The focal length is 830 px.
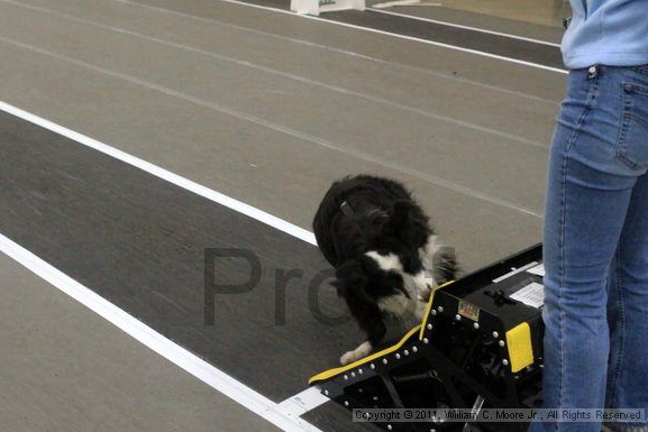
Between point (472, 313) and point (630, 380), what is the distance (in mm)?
498

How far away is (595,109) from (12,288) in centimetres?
259

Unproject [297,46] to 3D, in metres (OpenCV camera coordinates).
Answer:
(-0.26, -1.63, 7.99)

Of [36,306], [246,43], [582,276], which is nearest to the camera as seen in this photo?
[582,276]

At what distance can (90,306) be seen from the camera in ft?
11.2

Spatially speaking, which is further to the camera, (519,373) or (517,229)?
(517,229)

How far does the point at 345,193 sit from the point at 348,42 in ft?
17.4

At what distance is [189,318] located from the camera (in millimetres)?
3368

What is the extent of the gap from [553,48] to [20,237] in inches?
234

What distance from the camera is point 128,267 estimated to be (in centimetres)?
376

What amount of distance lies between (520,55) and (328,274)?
4.94 metres

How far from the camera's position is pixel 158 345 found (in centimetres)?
317

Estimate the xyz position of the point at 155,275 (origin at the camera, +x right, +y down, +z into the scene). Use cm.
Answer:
(-75, 26, 370)

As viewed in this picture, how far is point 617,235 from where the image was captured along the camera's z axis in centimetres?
203

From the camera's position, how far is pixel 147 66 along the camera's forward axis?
7272 mm

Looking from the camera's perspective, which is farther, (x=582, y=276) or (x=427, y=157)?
(x=427, y=157)

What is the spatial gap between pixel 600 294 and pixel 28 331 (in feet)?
7.07

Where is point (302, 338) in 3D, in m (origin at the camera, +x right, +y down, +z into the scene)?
(-0.08, 0.48, 3.25)

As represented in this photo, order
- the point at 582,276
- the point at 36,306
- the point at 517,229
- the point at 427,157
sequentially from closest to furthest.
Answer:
the point at 582,276 < the point at 36,306 < the point at 517,229 < the point at 427,157

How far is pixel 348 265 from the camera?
2840 millimetres

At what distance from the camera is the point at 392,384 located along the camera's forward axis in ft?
8.72

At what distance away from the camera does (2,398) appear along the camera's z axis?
2797 millimetres

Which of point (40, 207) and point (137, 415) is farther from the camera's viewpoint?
point (40, 207)
